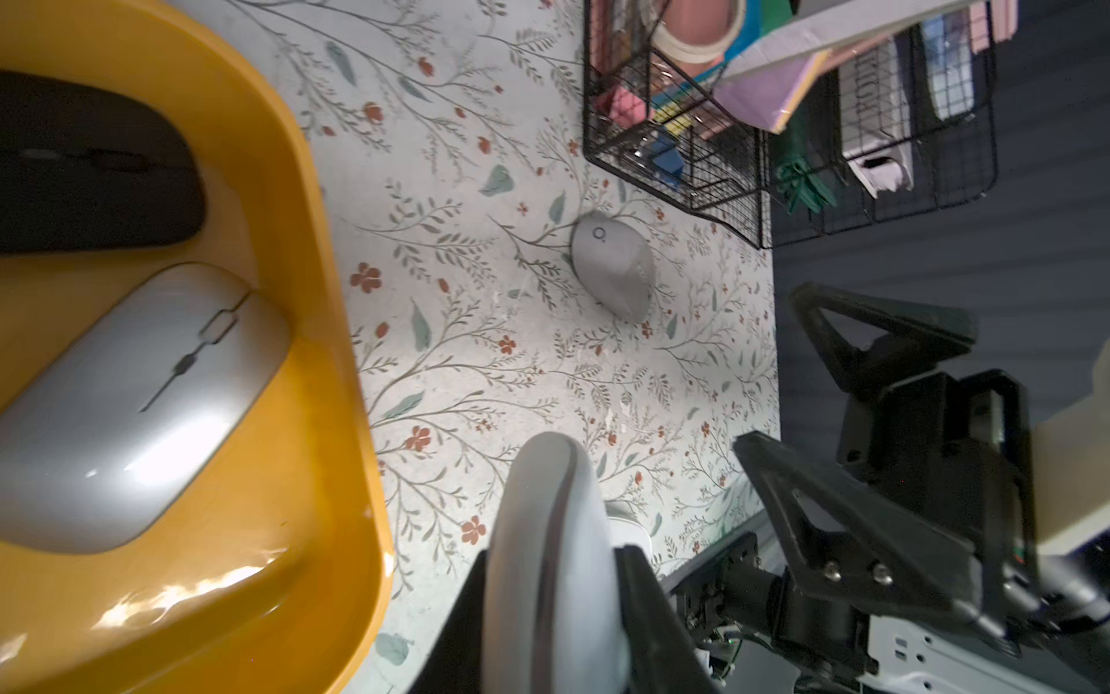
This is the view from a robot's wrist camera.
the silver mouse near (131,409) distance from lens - 14 cm.
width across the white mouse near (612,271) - 9 cm.
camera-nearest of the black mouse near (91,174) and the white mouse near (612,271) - The black mouse.
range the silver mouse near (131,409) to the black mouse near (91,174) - 8 cm.
